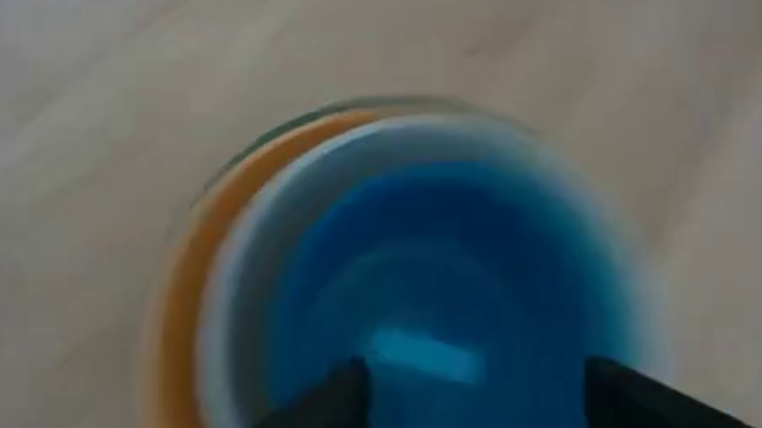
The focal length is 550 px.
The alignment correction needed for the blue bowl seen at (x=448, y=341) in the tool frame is 1cm to the left and 3cm down.
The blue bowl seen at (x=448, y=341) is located 9cm from the end effector's fingertips.
